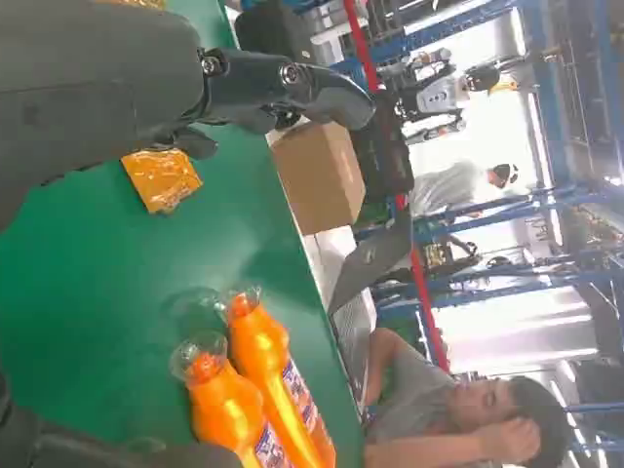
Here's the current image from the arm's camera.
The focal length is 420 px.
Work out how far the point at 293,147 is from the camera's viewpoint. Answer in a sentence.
Looking through the camera, the point at 293,147 is about 83 cm away.

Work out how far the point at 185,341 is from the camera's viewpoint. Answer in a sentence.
Looking through the camera, the point at 185,341 is about 42 cm away.

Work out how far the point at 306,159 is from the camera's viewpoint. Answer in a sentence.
Looking through the camera, the point at 306,159 is about 83 cm away.

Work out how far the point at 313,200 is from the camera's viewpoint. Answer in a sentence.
Looking through the camera, the point at 313,200 is about 85 cm away.

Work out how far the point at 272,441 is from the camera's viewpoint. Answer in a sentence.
Looking through the camera, the point at 272,441 is about 44 cm away.

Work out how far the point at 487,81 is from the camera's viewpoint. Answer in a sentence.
Looking through the camera, the point at 487,81 is about 249 cm away.

